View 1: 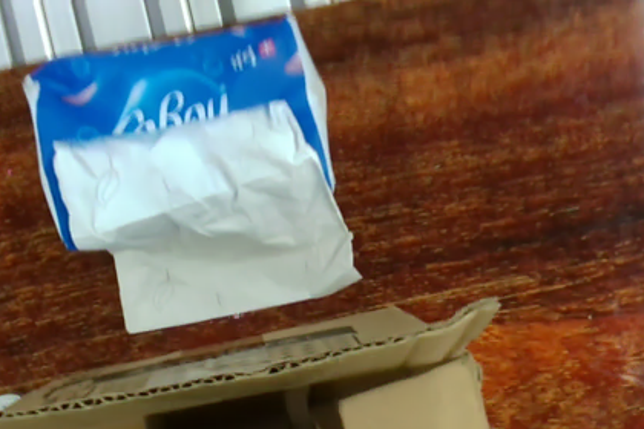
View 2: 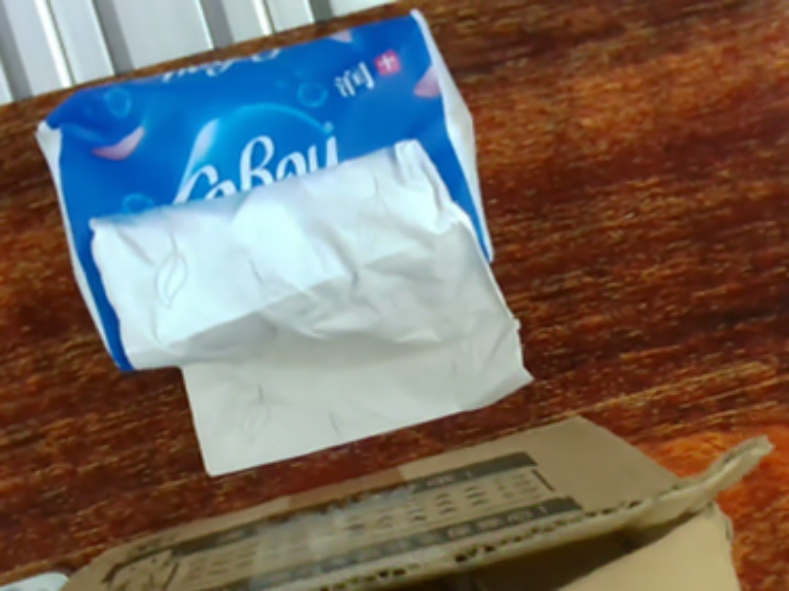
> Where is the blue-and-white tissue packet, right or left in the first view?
left
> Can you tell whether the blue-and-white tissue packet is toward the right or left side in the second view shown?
left
